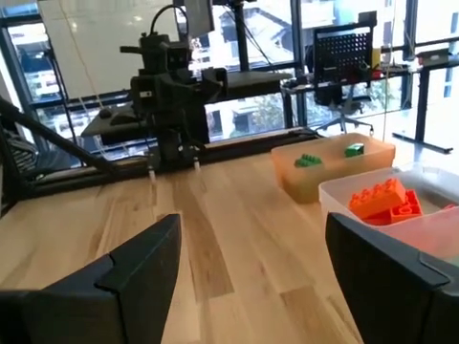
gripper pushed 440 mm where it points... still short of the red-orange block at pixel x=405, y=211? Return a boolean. false
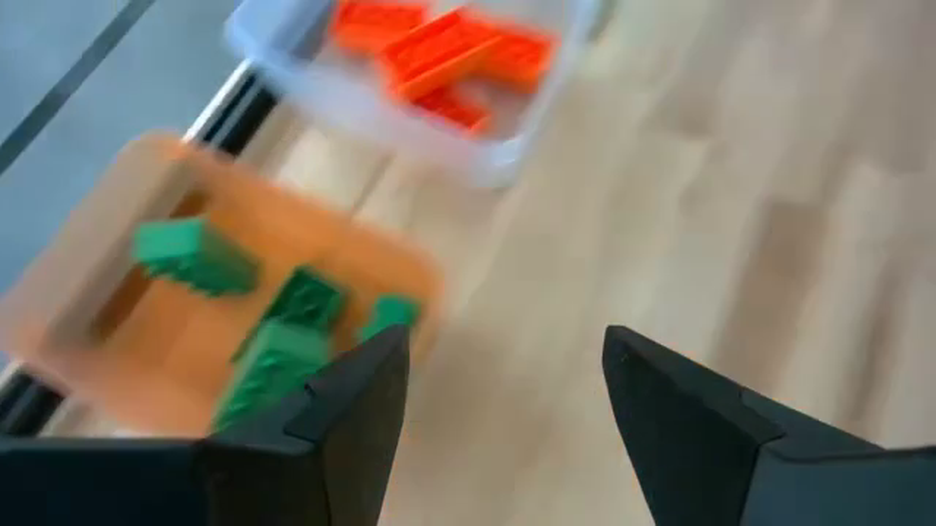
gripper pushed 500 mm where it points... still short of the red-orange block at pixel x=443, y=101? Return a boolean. false
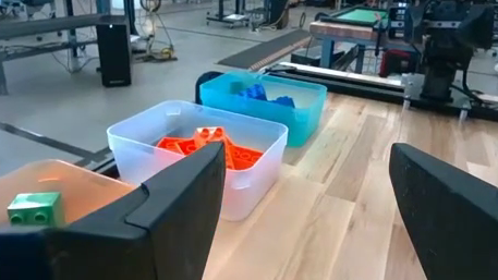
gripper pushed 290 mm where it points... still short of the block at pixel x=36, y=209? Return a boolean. false
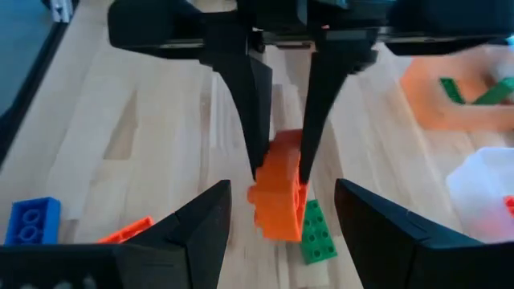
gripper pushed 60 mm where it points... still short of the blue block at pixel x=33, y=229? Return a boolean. true
